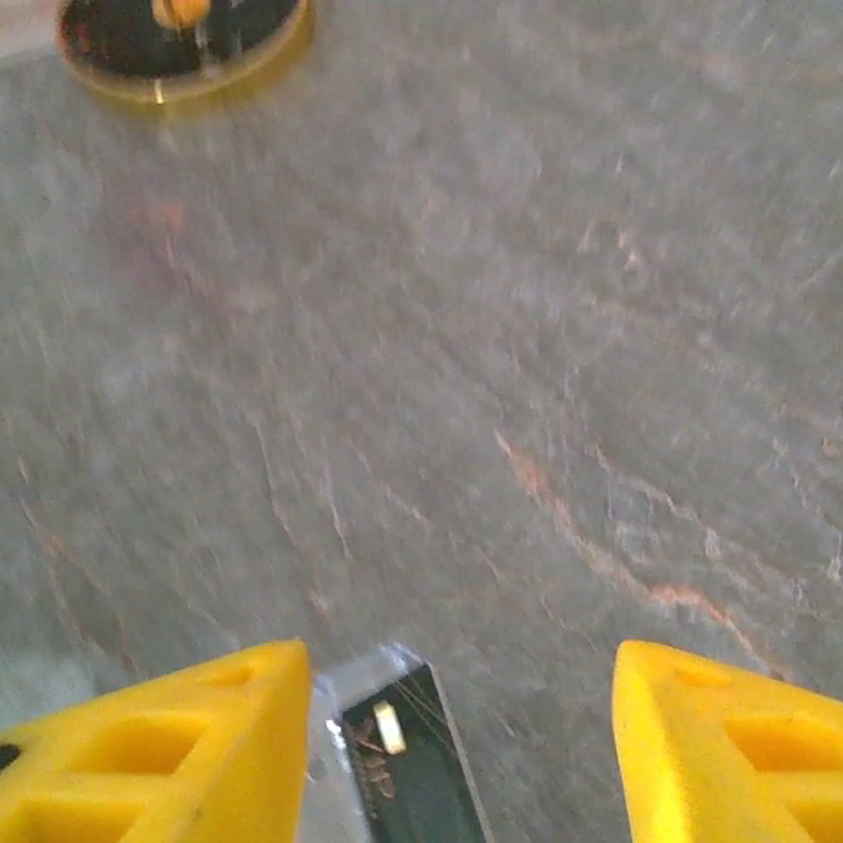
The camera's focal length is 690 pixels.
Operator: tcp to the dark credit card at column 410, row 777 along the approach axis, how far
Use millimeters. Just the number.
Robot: 44
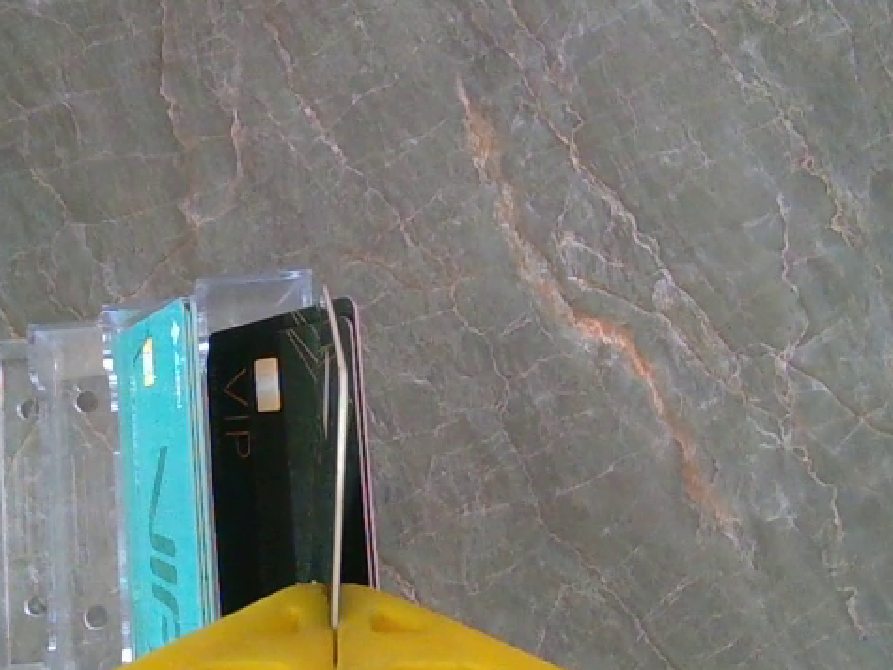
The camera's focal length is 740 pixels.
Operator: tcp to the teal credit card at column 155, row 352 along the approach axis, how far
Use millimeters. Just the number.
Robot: 79
